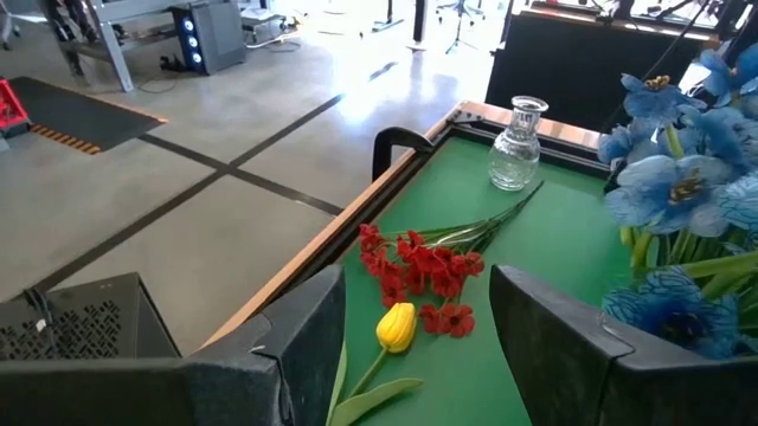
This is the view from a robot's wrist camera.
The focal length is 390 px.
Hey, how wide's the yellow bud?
1.6 inches
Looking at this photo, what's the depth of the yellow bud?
14.6 inches
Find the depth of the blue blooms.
4.5 inches
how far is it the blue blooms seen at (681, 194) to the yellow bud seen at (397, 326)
11.4 inches
